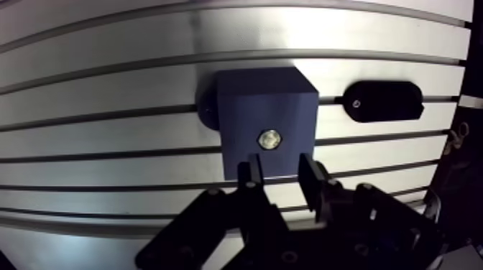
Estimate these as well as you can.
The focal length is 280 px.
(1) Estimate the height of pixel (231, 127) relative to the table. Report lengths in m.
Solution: Its height is 0.070 metres.
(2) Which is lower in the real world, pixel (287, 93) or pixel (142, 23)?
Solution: It's pixel (142, 23).
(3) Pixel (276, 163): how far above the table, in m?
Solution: Its height is 0.071 metres.
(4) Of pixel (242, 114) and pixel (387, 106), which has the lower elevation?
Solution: It's pixel (387, 106).
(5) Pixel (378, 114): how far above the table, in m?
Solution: It's 0.023 metres up.
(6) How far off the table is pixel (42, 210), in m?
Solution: Its height is 0.000 metres.
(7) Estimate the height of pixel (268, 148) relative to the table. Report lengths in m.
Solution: It's 0.072 metres up.
